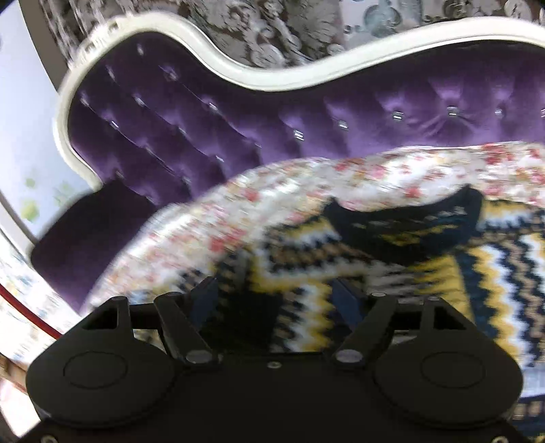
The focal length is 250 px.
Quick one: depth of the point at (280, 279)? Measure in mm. 256 millimetres.
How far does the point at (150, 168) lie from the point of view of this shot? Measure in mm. Around 535 millimetres.
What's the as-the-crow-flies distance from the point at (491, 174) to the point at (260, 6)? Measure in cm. approx 46.6 centimetres
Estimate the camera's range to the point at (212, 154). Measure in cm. Close to 51.7 centimetres.
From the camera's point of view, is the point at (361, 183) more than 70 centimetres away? No
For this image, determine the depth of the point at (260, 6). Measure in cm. 34.3 centimetres.
